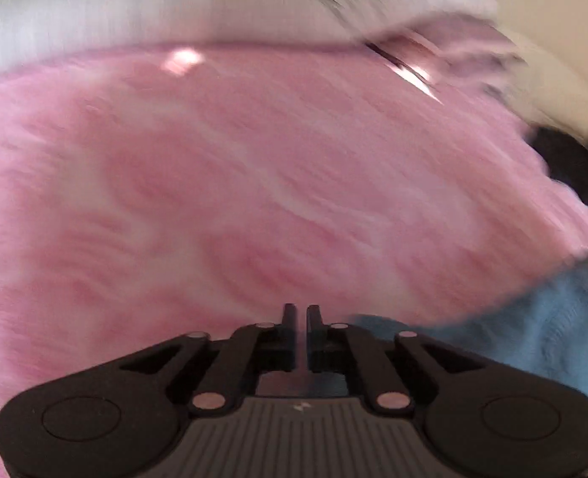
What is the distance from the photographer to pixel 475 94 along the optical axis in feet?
2.265

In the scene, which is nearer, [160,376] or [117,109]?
[160,376]

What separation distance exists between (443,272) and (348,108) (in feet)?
0.815

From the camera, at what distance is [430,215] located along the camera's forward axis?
0.897ft

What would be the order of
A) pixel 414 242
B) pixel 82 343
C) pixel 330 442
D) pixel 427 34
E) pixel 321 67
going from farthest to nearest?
pixel 427 34
pixel 321 67
pixel 414 242
pixel 82 343
pixel 330 442

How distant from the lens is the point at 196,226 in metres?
0.196

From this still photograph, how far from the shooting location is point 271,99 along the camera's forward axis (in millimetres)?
335

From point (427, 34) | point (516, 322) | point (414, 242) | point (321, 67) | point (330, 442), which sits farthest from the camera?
point (427, 34)

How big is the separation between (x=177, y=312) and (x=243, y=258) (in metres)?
0.054

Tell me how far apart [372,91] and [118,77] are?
0.367 m

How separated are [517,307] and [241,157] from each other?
0.811 feet

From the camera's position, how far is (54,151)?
0.201 meters

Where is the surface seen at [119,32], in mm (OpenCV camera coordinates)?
(-239, -275, 303)

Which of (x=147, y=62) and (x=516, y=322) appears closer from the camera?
(x=516, y=322)

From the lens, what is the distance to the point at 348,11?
0.476 meters

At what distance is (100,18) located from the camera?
277 millimetres

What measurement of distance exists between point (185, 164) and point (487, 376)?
0.234 metres

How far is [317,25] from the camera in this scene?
17.76 inches

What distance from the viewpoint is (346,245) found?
0.218 metres

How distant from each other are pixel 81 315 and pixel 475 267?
0.294 metres

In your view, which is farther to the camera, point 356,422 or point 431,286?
point 431,286

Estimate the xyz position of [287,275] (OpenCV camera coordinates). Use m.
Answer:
(-0.004, 0.022, 0.189)

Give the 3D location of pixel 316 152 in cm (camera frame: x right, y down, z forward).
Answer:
(2.1, -8.2, 28.8)
